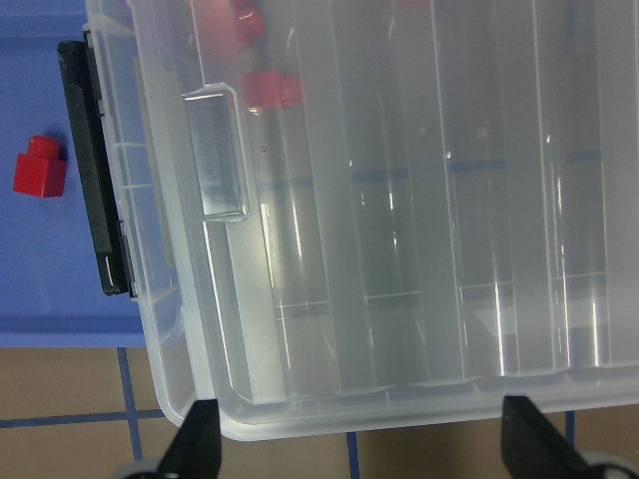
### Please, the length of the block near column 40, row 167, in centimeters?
Around 5.9 centimeters.

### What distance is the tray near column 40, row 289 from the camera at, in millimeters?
Around 485 millimeters.

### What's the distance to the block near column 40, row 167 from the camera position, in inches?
Around 17.2 inches.

